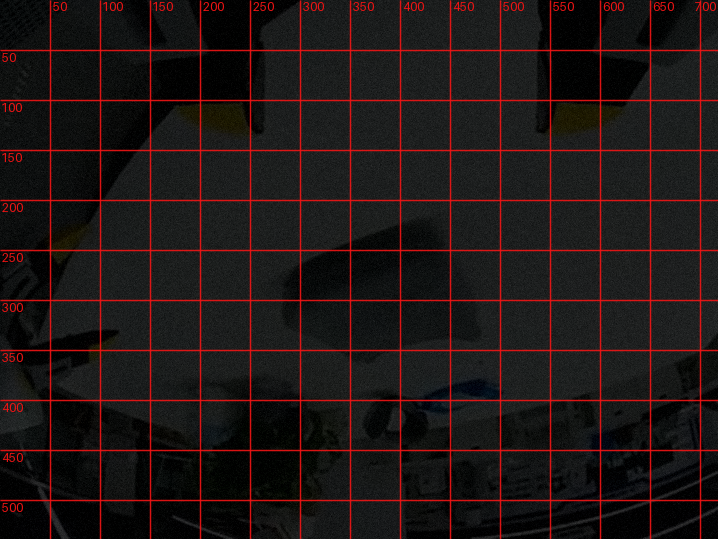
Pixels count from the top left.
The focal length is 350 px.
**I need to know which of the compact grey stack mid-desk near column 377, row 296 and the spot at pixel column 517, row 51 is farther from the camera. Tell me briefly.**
Farther: the compact grey stack mid-desk near column 377, row 296

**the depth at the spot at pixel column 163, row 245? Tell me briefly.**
33.2 cm, roughly.

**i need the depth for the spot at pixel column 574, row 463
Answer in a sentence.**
That's 244.7 cm.

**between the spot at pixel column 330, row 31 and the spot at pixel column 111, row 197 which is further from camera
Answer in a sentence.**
The spot at pixel column 111, row 197 is farther.

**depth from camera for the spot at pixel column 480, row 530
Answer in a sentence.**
I'd estimate 475.9 cm.

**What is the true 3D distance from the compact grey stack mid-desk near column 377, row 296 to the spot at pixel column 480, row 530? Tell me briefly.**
Roughly 689.1 cm.

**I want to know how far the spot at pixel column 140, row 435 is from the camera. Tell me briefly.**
Depth: 155.4 cm.

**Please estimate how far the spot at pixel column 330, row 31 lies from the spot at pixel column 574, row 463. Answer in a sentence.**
The distance is about 367.5 cm.

